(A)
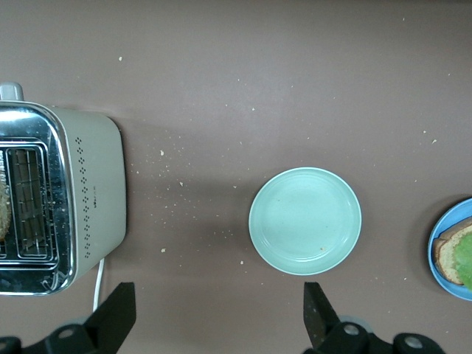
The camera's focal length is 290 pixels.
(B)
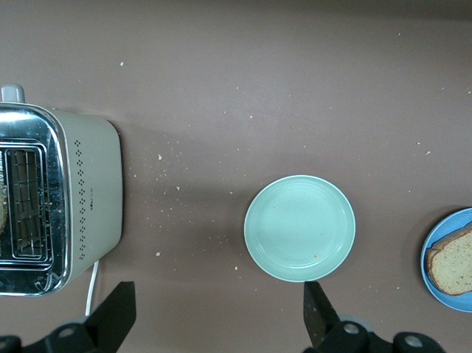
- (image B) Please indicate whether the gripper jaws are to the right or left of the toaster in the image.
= right
